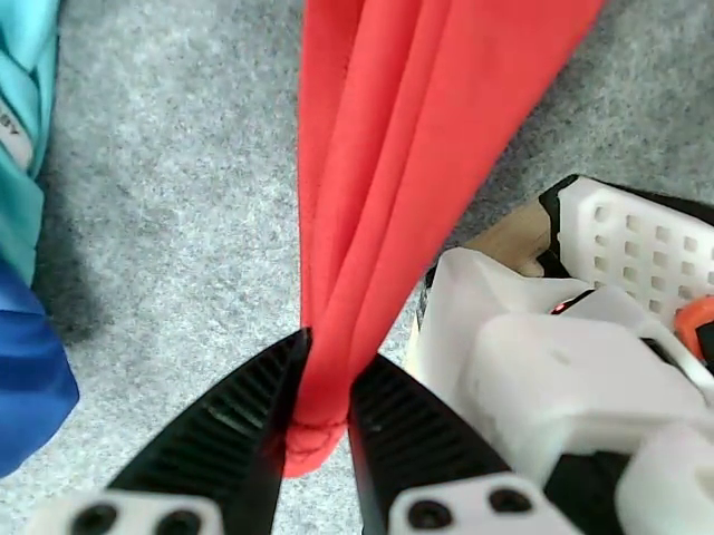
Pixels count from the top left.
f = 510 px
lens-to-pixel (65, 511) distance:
7.1 centimetres
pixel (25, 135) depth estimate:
14.8 centimetres
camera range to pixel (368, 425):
9.7 centimetres
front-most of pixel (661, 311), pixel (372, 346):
pixel (372, 346)
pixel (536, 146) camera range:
17.2 centimetres
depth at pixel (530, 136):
17.1 centimetres
